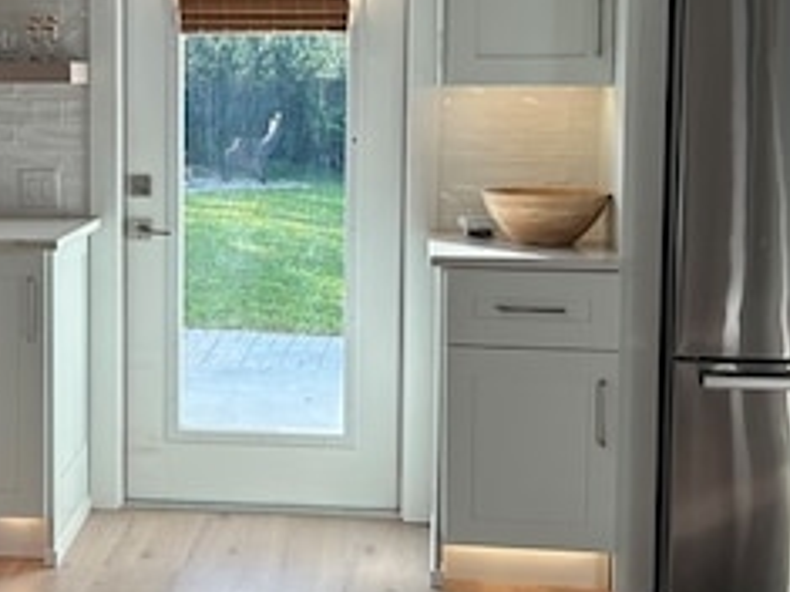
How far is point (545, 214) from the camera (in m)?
4.273
